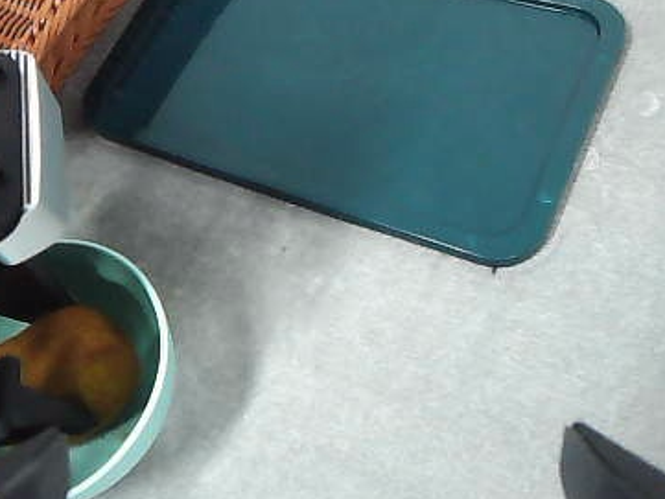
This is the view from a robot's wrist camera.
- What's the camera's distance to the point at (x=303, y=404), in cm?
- about 37.7cm
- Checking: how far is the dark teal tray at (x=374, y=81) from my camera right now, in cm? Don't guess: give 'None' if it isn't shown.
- about 44.5cm
